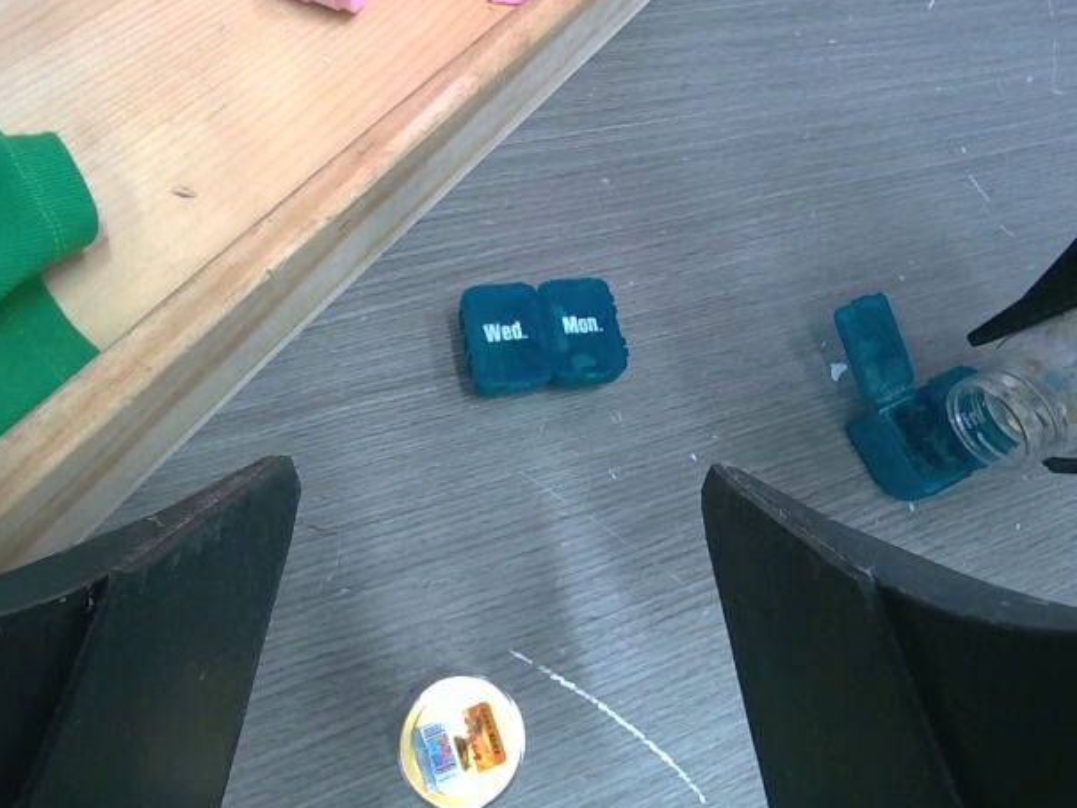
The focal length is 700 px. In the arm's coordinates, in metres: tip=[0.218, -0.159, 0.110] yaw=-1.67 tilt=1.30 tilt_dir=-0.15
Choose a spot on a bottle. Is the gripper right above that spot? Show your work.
Bottle: pixel (1012, 412)
Going straight down, the gripper lands at: (444, 562)
Gap right in the picture: about 0.182 m
Gap up in the picture: about 0.045 m
Picture right, in the arm's axes = (cos(yaw), sin(yaw)) = (cos(-1.67), sin(-1.67)) = (-0.099, -0.995)
Picture up, in the arm's axes = (-sin(yaw), cos(yaw)) = (0.995, -0.099)
Move = gap right * picture right + gap up * picture up = 0.182 * (-0.099, -0.995) + 0.045 * (0.995, -0.099) = (0.027, -0.186) m
Target = tip + move = (0.218, -0.159) + (0.027, -0.186) = (0.245, -0.345) m
Length of the move = sqrt(0.027^2 + (-0.186)^2) = 0.188 m
Lined up (within 0.02 m)? 0.188 >= 0.02, so no
